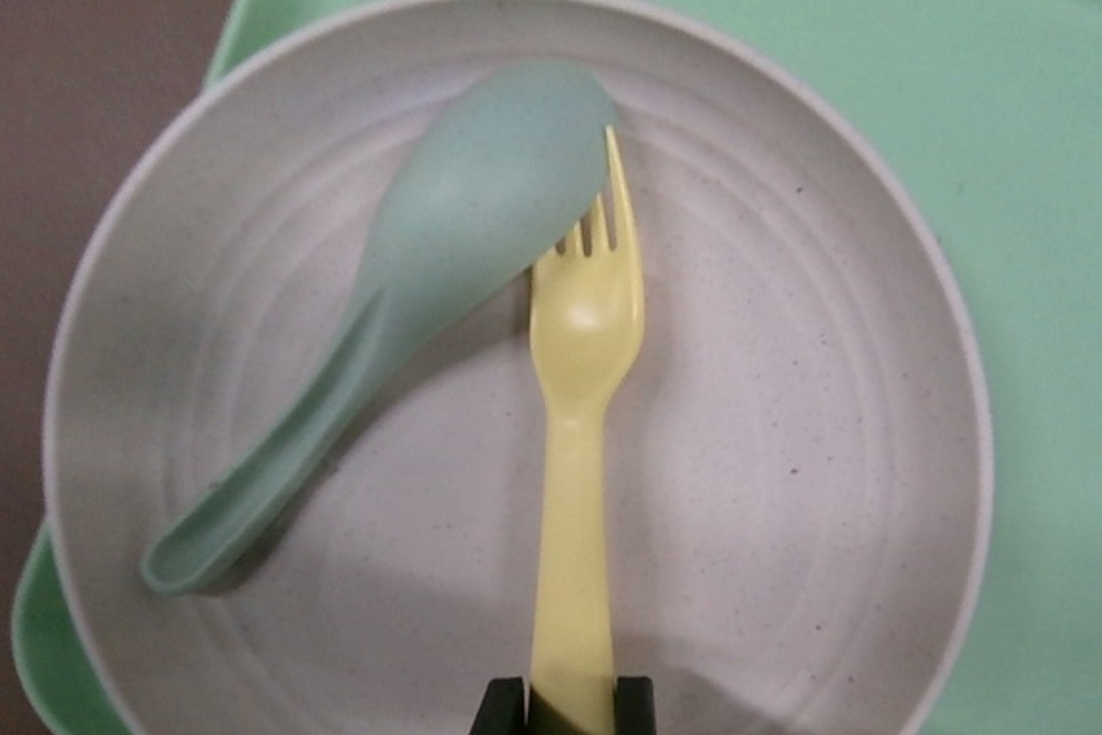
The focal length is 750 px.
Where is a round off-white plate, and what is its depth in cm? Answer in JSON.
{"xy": [799, 488], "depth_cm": 17.3}
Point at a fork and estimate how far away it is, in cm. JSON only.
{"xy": [586, 315], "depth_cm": 16.3}
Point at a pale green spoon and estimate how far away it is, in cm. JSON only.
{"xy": [505, 171], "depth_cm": 14.8}
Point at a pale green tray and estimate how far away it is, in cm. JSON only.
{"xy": [1051, 119], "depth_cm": 16.6}
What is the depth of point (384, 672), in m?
0.18
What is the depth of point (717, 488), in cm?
17.4
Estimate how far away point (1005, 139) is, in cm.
16.7
